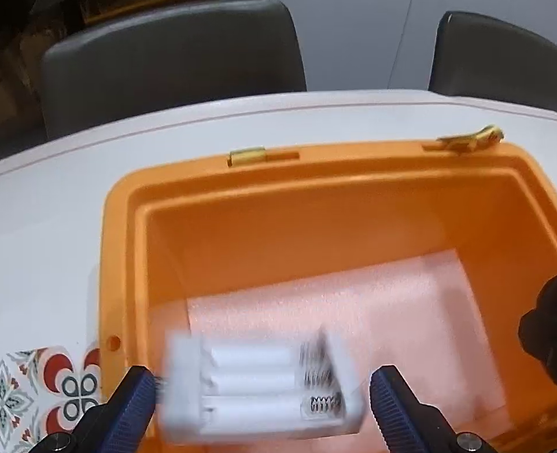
In camera coordinates, pixel column 488, row 178 has a depth of twenty-three centimetres.
The depth of pixel column 70, row 220 is thirty-four centimetres.
The depth at pixel column 163, row 351 is seventeen centimetres.
The depth of pixel column 206, row 144 is forty-one centimetres.
